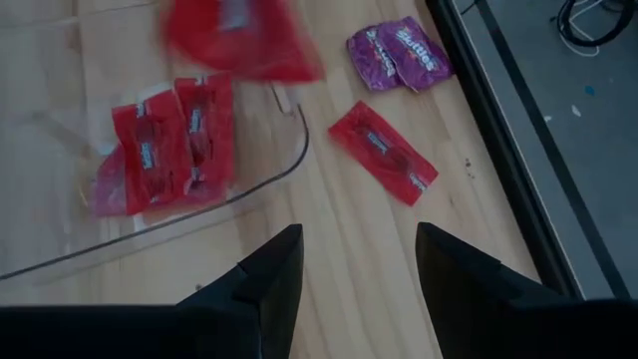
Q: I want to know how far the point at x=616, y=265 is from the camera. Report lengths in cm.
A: 130.5 centimetres
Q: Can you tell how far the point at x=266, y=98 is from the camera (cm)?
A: 32.8 centimetres
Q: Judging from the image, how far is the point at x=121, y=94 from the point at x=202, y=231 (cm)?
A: 15.4 centimetres
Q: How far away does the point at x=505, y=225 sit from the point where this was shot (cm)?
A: 33.1 centimetres
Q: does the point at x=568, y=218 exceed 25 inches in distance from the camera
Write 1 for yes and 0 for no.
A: 1
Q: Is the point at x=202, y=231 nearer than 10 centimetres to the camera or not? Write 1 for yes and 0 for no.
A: 0
